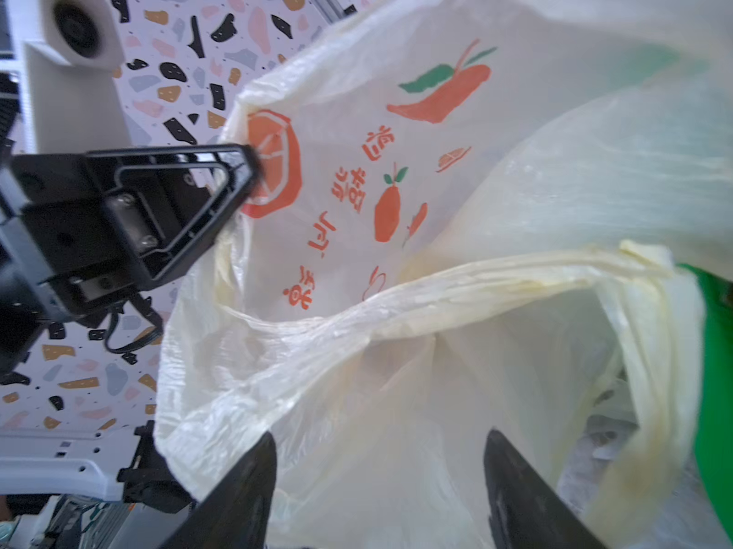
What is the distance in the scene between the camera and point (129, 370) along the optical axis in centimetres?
64.9

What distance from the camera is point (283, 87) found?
0.141m

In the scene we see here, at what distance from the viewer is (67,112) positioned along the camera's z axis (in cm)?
16.1

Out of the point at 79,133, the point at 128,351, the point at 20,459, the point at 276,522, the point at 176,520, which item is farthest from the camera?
the point at 128,351

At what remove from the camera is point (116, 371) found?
0.639 m

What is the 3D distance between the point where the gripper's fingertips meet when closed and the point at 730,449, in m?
0.136

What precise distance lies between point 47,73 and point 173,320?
0.123 metres

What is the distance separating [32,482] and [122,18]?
0.648m

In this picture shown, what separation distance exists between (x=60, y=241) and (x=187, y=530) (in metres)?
0.146

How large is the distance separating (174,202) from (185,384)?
0.295ft

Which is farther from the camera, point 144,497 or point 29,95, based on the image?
point 144,497

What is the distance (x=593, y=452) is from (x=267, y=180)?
26.8 centimetres

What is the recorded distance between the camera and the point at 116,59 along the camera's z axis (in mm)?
174

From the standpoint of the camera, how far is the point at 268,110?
0.474 ft

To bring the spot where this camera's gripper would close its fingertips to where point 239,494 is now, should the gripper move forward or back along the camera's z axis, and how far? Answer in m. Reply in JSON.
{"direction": "back", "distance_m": 0.023}

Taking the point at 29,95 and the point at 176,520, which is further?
the point at 176,520

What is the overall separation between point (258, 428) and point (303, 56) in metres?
0.152

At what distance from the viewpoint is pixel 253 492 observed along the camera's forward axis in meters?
0.079

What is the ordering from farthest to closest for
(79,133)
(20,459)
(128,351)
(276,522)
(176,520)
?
(128,351) → (176,520) → (20,459) → (79,133) → (276,522)

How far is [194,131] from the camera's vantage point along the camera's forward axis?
62.3 centimetres

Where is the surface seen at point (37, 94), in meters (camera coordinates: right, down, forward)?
(-0.153, -0.079, 0.150)

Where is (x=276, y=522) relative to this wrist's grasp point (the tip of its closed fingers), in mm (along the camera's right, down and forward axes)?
(-44, 56, 49)

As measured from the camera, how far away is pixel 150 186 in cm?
16.2

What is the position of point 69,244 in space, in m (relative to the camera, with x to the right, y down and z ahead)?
(-0.136, -0.013, 0.148)

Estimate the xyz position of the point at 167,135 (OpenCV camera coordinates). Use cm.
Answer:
(-37.8, -25.0, 60.4)

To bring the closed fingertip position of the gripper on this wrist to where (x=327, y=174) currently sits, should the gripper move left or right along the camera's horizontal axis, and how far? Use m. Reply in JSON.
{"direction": "left", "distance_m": 0.025}

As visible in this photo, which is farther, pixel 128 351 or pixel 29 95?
pixel 128 351
